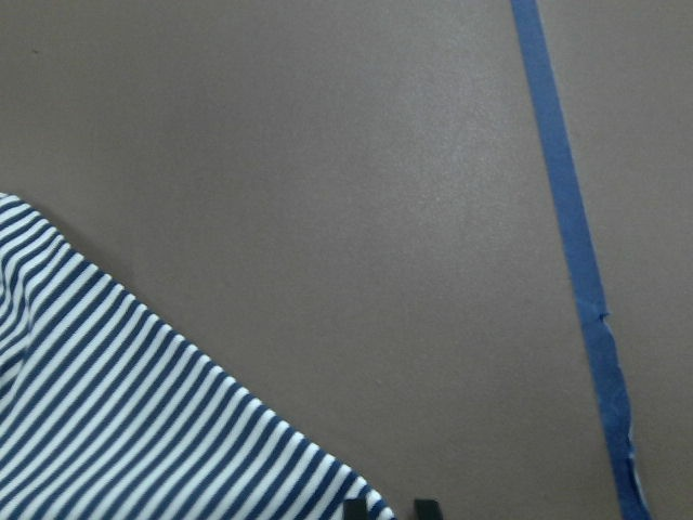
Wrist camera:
Which lies at a shorter distance from the camera: pixel (x=335, y=282) or pixel (x=62, y=93)? Reply in plain English.
That's pixel (x=335, y=282).
